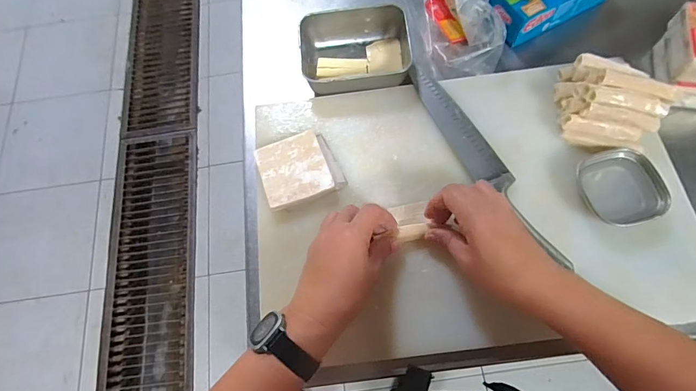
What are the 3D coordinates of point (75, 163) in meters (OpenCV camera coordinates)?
(-1.073, -0.124, 1.544)

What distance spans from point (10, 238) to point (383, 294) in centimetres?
164.8

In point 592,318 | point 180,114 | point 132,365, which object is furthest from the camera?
point 180,114

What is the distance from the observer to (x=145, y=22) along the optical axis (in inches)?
73.44

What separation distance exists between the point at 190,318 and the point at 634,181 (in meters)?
1.280

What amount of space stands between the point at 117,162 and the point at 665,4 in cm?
167.8

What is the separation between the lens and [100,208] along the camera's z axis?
4.811 feet

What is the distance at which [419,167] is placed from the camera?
1.462 feet

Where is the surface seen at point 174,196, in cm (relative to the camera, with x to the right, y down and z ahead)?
(-74.9, 0.4, 169.6)

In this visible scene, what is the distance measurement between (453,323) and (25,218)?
169.9 centimetres

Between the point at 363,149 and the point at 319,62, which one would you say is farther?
the point at 319,62

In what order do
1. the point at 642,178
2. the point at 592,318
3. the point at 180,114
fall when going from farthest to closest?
the point at 180,114 → the point at 642,178 → the point at 592,318

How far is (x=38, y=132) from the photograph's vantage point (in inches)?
63.87

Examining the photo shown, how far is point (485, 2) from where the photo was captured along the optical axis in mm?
491

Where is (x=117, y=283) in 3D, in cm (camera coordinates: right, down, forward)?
(-80.9, 30.9, 137.6)

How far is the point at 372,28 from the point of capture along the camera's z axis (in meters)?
0.521

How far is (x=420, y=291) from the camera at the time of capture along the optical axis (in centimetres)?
39.9

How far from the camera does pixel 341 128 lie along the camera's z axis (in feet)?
1.560

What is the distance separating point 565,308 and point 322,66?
385 mm

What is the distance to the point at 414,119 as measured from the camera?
0.471 meters

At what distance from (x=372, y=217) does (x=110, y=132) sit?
5.249ft

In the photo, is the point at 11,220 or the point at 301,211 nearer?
the point at 301,211

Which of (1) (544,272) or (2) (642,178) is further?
(2) (642,178)
